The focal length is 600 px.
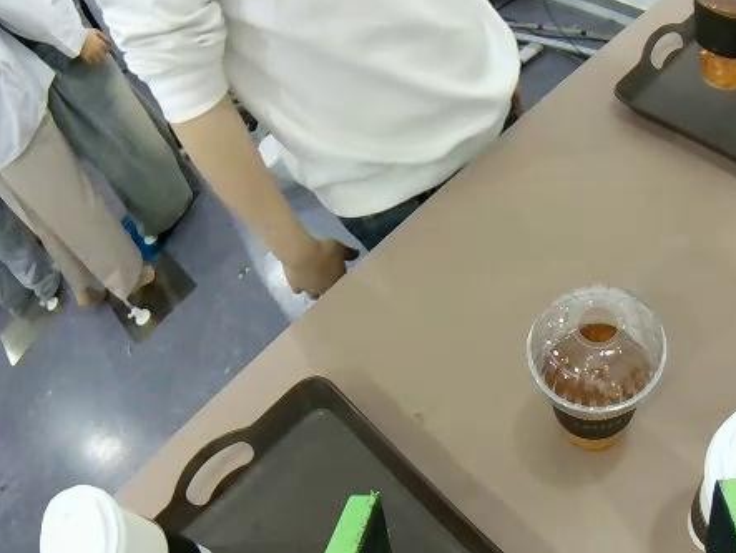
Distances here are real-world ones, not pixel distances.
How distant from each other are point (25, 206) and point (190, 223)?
69.0cm

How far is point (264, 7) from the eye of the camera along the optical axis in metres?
0.54

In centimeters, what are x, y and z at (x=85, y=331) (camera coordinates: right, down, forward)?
(-107.5, 19.0, 211.5)

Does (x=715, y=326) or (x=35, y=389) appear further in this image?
(x=35, y=389)

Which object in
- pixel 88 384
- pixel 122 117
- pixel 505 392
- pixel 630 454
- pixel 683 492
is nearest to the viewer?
pixel 683 492

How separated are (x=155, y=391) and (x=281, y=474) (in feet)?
4.66

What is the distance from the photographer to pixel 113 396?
1.88 metres

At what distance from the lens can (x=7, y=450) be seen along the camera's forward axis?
6.327 feet

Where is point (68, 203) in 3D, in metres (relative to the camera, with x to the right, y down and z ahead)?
(-0.925, -0.236, 1.704)

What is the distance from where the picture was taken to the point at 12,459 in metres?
1.90

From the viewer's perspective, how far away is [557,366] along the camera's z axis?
0.37 meters

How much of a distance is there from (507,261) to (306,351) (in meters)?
0.23

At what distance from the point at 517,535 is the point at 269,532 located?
0.749 feet

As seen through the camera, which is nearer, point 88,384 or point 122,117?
point 122,117

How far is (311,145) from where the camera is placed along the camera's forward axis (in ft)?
2.17

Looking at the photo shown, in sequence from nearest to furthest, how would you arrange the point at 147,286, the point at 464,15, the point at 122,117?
1. the point at 464,15
2. the point at 122,117
3. the point at 147,286

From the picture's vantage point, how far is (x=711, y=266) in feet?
1.72

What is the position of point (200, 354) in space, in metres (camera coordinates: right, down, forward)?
(-0.533, 0.240, 1.849)

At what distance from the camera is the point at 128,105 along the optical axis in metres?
1.83

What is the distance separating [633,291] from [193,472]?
1.522 ft

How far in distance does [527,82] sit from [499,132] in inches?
63.51

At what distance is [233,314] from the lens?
1892mm

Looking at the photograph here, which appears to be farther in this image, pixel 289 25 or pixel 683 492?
pixel 289 25
